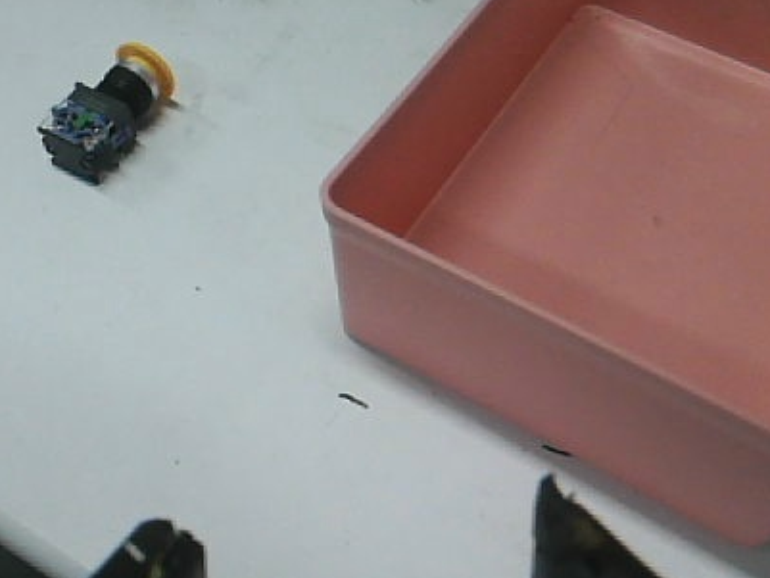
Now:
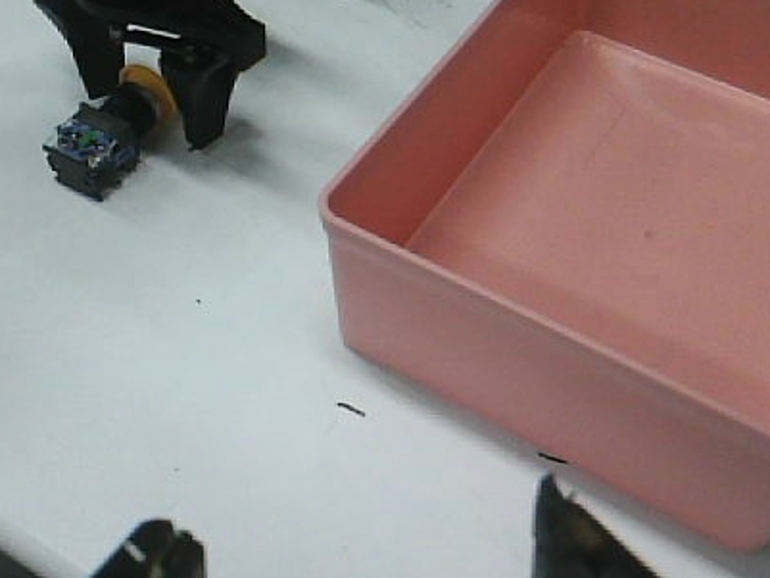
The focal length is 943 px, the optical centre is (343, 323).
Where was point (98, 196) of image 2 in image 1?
[95, 180]
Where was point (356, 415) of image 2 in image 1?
[358, 406]
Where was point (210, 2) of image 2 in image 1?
moved
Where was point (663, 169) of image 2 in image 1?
[672, 151]
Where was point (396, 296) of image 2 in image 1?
[400, 289]
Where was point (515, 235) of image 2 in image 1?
[521, 220]
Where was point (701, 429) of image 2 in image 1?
[711, 429]
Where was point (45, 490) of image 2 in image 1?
[43, 484]
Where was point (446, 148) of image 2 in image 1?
[451, 131]
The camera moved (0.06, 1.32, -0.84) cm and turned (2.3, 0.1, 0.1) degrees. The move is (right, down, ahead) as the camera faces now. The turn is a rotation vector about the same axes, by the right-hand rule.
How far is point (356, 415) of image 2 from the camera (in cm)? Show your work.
Match in image 1: (358, 406)
Lens distortion: small
Without the rotation = (358, 406) rotated by (-2.3, -0.1, -0.1) degrees = (357, 444)
Disparity in y = 444 − 415 = 29 px
Pixels from centre = 444 − 323 = 121 px
Depth = (focal length × move down − pixels from centre × move ahead) / disparity = (943 × 1.32 − 121 × (-0.84)) / 29 = (1244.76 − (-101.64)) / 29 = 1346.4 / 29 = 46.4 cm
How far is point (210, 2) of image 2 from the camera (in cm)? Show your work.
Match in image 1: it moved, so can't triangulate
Depth by eye ≈ 47.8 cm
